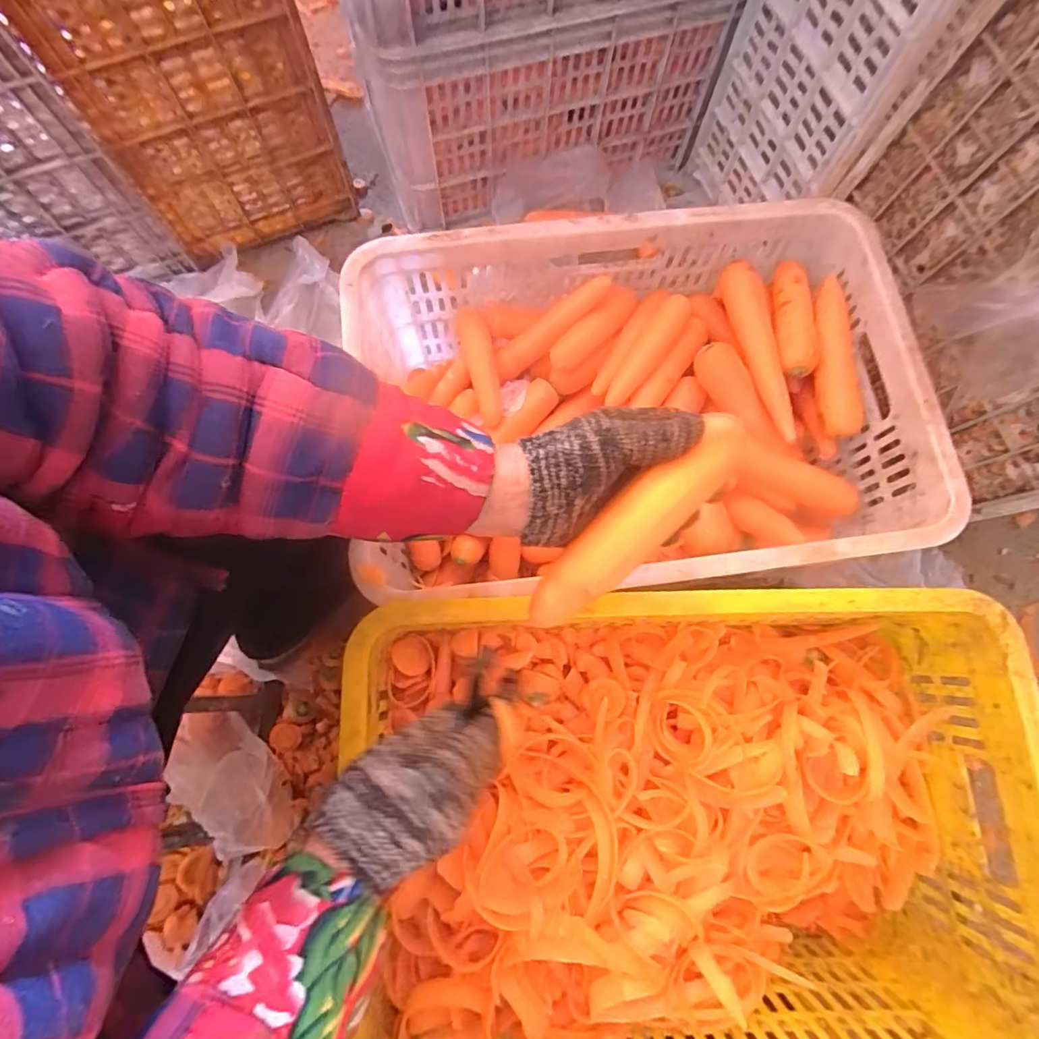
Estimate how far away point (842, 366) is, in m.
0.539
